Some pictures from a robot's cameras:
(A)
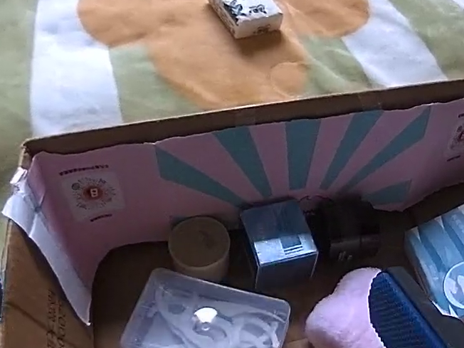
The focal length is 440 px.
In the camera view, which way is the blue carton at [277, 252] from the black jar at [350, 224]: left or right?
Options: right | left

left

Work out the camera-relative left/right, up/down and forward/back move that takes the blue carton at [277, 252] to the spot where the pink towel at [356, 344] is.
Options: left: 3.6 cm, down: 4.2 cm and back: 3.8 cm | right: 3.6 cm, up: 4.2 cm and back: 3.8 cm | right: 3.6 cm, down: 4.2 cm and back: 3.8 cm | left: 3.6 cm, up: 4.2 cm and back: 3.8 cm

right: 3.6 cm, down: 4.2 cm and back: 3.8 cm

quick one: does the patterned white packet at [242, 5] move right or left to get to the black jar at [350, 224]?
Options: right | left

right

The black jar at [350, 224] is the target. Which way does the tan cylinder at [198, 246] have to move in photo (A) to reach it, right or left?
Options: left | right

right

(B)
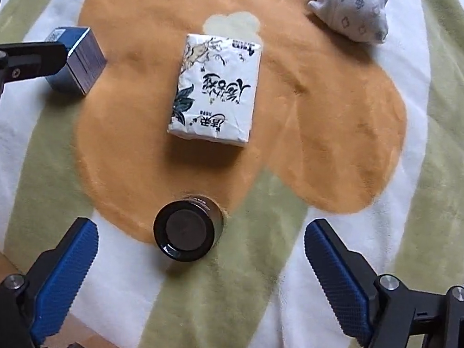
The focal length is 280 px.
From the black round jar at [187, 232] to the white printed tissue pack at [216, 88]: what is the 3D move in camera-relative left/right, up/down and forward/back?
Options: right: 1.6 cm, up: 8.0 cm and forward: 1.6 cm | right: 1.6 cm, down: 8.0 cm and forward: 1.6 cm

right: 1.6 cm, up: 8.0 cm and forward: 1.6 cm

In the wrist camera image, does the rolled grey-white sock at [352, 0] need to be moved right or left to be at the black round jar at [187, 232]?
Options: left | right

left

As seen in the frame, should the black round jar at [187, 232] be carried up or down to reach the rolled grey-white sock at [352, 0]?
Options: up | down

up

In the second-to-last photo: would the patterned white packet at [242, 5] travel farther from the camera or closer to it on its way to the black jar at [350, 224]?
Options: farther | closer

closer

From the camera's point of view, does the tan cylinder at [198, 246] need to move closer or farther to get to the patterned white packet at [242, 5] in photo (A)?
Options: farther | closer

farther

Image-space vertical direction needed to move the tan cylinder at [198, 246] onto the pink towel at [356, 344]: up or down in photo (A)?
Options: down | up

down

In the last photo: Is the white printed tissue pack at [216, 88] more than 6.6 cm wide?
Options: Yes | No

No

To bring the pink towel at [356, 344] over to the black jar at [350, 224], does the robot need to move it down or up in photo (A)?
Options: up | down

up

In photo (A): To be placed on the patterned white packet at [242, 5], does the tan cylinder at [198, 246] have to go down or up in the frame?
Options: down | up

up

